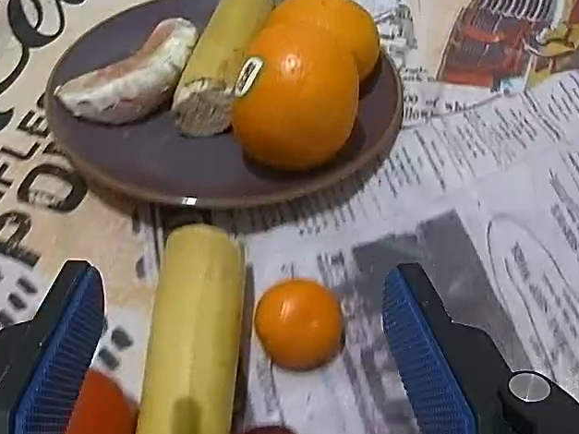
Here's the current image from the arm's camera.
Question: Which would be the incorrect pick if the instruction was 'take the one on the right in this view', the orange at x=294, y=110 or the banana at x=207, y=85?
Answer: the banana

Question: If motion from the orange at x=294, y=110's position to the banana at x=207, y=85's position continued one more equal step, would it end up to the right or left of the banana at x=207, y=85?
Answer: left

